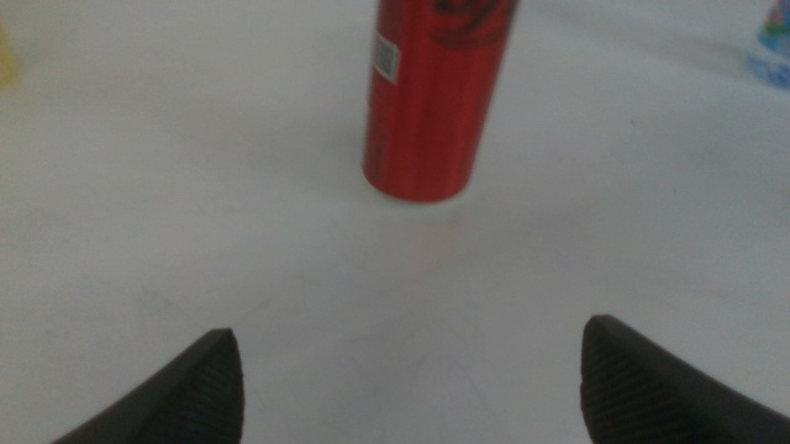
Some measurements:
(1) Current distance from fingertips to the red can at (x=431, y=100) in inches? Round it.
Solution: The red can at (x=431, y=100) lies roughly 6 in from the fingertips.
